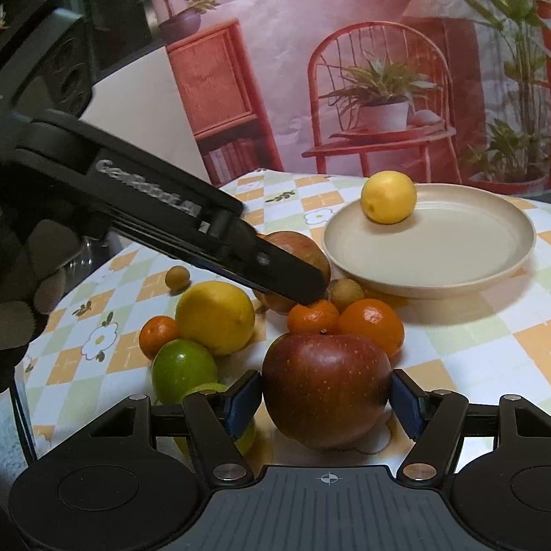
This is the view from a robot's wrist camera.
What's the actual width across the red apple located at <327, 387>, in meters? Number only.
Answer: 0.052
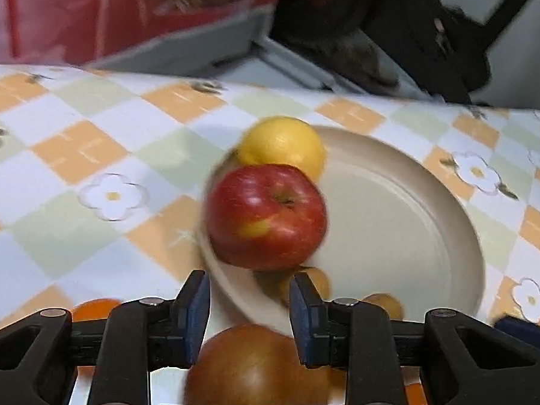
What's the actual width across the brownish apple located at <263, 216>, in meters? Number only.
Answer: 0.068
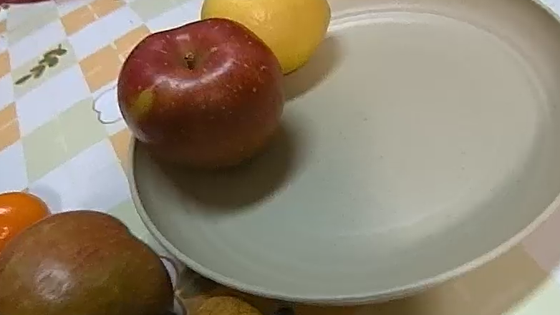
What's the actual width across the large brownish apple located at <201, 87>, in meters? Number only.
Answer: 0.065
